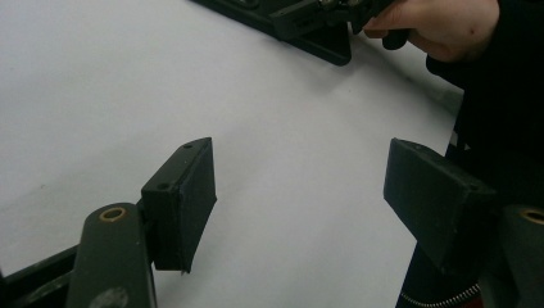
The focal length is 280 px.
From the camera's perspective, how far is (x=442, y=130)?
0.298 m

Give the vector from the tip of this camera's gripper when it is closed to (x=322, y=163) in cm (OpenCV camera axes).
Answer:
(2.7, 0.5, 9.1)

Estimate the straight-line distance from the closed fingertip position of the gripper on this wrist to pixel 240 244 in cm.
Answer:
6.7

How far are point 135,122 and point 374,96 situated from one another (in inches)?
8.35

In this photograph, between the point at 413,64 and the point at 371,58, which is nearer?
the point at 371,58

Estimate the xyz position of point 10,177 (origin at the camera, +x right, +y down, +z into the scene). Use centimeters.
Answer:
(-11.5, 1.0, 12.1)

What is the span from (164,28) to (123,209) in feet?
0.545

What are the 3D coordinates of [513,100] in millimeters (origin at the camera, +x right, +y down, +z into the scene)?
(254, -56, 290)

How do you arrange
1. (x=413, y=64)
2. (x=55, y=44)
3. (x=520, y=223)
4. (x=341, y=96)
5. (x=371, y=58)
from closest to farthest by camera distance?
(x=520, y=223) → (x=55, y=44) → (x=341, y=96) → (x=371, y=58) → (x=413, y=64)

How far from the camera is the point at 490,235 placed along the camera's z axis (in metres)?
0.069

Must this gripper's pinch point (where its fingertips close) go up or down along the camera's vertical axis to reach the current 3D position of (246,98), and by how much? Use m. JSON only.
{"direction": "up", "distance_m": 0.042}

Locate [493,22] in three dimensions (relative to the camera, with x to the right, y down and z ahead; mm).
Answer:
(197, -117, 246)

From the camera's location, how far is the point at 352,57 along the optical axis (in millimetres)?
284

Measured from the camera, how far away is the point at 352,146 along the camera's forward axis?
0.224 m

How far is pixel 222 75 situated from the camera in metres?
0.200

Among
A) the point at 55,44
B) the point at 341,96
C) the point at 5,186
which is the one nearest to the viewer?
the point at 5,186

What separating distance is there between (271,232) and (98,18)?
17.3cm

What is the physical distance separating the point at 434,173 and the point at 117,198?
0.136m

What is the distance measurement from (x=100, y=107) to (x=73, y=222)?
0.208 ft

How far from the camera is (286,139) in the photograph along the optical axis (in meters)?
0.199

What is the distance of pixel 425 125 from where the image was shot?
0.288m

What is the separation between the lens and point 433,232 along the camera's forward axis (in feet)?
0.265

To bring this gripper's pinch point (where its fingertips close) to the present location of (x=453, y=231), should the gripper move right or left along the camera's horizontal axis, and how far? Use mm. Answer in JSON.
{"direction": "right", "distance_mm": 38}

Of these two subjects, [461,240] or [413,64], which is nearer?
[461,240]

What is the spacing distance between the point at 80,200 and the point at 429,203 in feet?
0.472

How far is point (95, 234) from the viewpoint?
0.061 metres

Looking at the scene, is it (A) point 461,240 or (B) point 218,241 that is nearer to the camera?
(A) point 461,240
